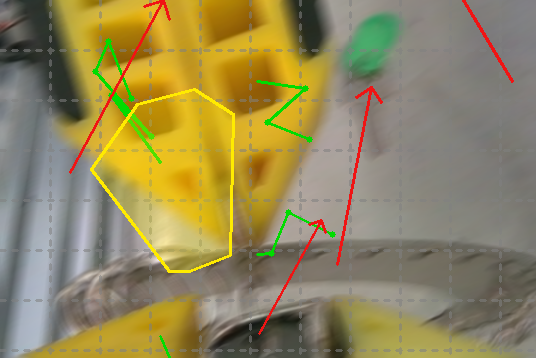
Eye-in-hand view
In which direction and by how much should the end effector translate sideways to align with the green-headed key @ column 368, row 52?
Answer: right by 6.3 cm
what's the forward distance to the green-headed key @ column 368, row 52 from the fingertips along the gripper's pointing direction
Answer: 22.0 cm
